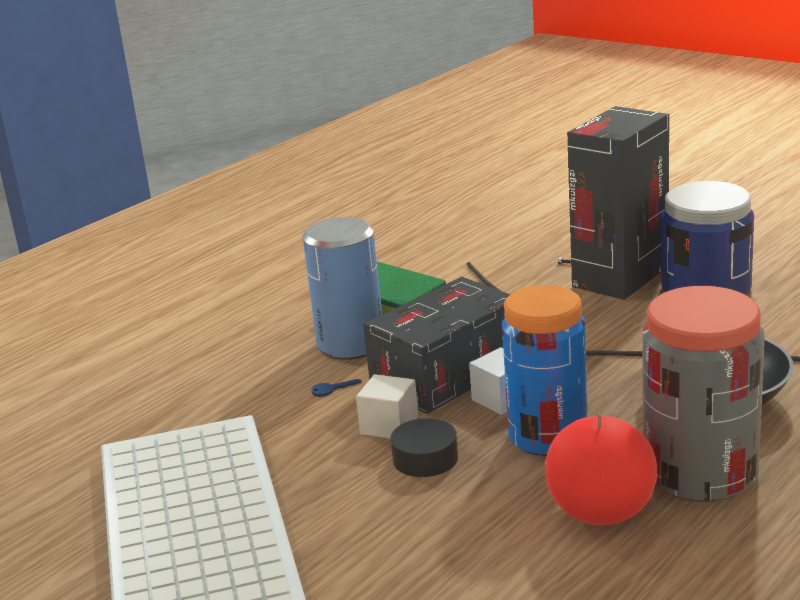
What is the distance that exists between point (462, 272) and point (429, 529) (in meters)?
0.455

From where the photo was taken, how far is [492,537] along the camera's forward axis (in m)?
0.942

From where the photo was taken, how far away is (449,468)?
3.369 feet

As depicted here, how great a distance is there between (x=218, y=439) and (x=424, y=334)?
7.72 inches

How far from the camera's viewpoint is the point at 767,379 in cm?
108.6

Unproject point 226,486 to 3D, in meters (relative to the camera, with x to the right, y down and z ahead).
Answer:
(-0.136, 0.146, 1.003)

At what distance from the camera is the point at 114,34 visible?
3.793 meters

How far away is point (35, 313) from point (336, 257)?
0.393 metres

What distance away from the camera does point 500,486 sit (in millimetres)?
1000

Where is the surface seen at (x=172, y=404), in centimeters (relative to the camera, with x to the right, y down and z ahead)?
(-20.7, 9.5, 116.2)

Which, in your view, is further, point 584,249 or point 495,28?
point 495,28

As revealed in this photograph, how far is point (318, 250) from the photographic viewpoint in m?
1.161

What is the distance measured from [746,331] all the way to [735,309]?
28 millimetres

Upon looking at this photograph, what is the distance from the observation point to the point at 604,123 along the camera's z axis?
124.8 centimetres

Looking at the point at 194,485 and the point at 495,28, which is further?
the point at 495,28

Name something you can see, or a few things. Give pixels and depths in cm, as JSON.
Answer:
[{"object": "can", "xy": [342, 284], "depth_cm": 117.1}]

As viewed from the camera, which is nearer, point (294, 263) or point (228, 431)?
point (228, 431)

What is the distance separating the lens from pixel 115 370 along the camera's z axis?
123.1cm
